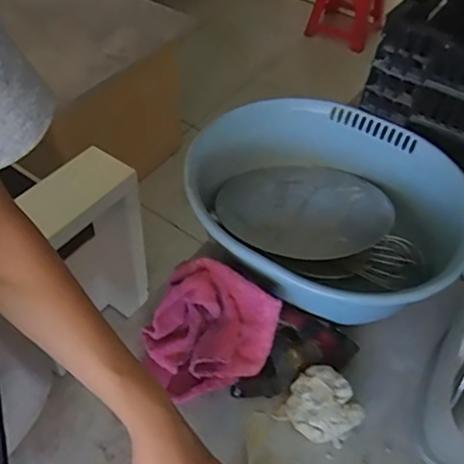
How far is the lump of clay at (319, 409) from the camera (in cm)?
51.0
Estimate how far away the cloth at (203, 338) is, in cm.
53.0
